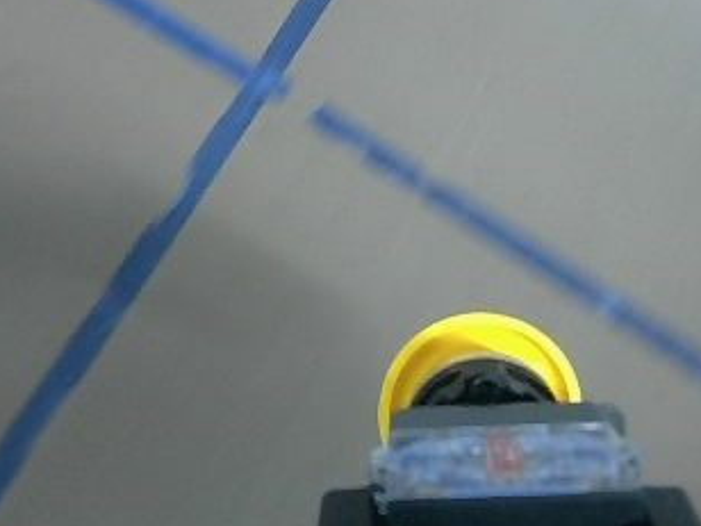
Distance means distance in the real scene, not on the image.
The spot at <251, 447> and the spot at <46, 78> sit about 151 mm from each other.
Between the spot at <251, 447> and the spot at <590, 201>, the lens is nearest to the spot at <251, 447>.
Between the spot at <46, 78> and the spot at <645, 374>, the more distant from the lens is the spot at <645, 374>.
The spot at <292, 85> and the spot at <46, 199> are 107 mm apart.
A straight line from the spot at <590, 201> to the spot at <645, 374> would be 79 mm long.
